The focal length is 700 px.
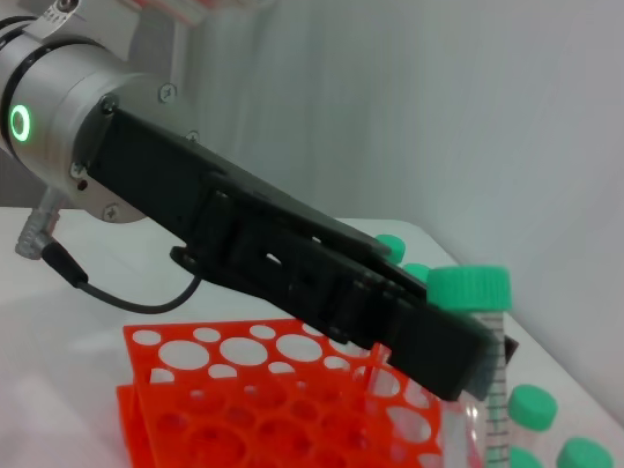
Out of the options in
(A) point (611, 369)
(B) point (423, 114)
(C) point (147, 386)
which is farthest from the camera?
(B) point (423, 114)

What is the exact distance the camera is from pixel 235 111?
1.283 m

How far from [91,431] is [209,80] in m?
1.114

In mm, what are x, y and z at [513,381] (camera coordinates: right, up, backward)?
(149, -109, -523)

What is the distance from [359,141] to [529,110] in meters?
0.290

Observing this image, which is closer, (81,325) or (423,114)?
(81,325)

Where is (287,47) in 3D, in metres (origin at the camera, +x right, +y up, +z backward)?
(-0.038, 0.285, -1.075)

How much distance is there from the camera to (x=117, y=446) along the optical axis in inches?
15.08

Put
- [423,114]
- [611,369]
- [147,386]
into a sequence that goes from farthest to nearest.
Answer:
[423,114] > [611,369] > [147,386]

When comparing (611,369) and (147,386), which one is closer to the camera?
(147,386)

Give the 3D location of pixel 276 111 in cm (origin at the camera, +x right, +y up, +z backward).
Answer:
(-5.6, 19.3, -110.3)

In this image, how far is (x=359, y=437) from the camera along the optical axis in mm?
365

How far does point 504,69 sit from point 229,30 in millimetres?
790

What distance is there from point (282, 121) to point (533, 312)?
0.591 metres

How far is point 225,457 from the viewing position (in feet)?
1.096

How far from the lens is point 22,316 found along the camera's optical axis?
1.514 feet

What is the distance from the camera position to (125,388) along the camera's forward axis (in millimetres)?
416

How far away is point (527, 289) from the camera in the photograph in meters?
0.601

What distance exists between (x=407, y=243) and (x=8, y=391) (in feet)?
1.324

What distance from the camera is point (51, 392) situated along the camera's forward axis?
0.407m

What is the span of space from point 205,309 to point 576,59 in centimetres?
34.9

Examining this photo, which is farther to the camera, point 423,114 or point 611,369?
point 423,114

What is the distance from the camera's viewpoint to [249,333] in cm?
42.0
